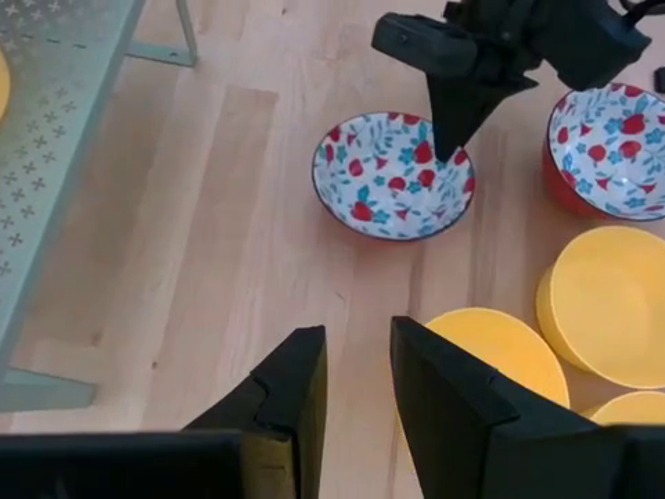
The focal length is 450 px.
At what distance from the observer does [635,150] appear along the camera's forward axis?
0.39 metres

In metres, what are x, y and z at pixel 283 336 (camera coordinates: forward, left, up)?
(0.343, 0.038, -0.067)

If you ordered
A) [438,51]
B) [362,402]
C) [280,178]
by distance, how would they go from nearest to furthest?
[438,51] < [362,402] < [280,178]

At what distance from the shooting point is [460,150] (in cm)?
35.2

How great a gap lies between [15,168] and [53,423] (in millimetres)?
191

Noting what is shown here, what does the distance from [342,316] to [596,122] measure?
0.892ft

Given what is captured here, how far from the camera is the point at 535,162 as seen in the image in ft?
1.33

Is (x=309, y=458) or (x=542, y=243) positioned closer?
(x=309, y=458)

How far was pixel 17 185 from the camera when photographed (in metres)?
0.23

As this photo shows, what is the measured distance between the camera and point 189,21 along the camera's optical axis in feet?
1.20

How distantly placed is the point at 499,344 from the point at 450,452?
0.883 ft

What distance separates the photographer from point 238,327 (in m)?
0.34

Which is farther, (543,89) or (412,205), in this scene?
(543,89)

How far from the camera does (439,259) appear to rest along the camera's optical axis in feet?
1.22

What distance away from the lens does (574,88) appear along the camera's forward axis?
0.26 m

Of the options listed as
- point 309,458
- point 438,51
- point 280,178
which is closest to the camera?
point 309,458

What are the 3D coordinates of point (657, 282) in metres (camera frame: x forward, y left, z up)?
(0.351, -0.248, -0.025)

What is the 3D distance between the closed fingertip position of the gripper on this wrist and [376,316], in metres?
0.25

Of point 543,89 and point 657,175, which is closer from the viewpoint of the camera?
point 657,175

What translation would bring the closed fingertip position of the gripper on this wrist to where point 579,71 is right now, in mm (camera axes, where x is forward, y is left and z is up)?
(145, -132, 119)

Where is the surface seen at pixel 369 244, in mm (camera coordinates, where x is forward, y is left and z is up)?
(370, -30, 4)

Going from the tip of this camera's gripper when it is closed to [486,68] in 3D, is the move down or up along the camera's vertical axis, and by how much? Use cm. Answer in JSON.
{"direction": "up", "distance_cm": 12.8}

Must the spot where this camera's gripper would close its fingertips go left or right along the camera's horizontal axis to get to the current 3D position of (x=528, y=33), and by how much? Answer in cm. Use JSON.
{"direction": "right", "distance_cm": 10.7}

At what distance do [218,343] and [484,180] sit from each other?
10.30 inches

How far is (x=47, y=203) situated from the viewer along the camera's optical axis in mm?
226

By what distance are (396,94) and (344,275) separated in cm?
17.7

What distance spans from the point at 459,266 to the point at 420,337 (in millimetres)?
293
